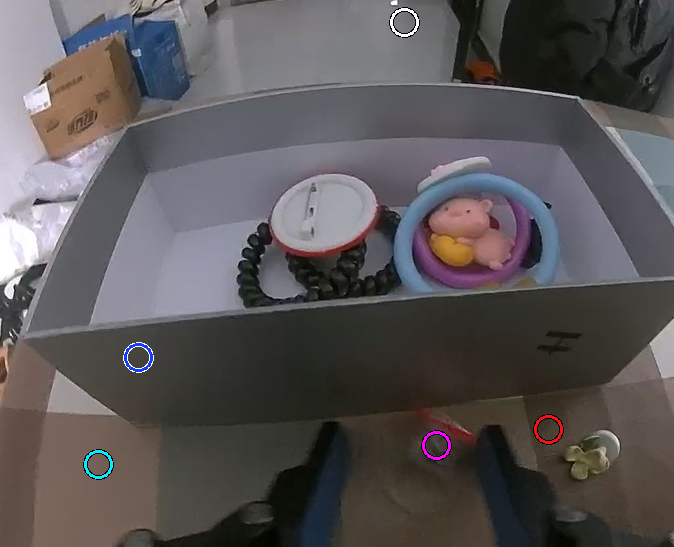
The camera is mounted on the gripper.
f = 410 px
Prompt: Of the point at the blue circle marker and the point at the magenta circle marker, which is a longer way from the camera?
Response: the point at the magenta circle marker

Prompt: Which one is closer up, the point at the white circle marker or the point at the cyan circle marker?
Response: the point at the cyan circle marker

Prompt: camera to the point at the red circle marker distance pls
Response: about 0.114 metres

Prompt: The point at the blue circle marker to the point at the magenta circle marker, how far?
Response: about 0.090 metres

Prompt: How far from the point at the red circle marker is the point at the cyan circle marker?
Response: about 0.162 metres

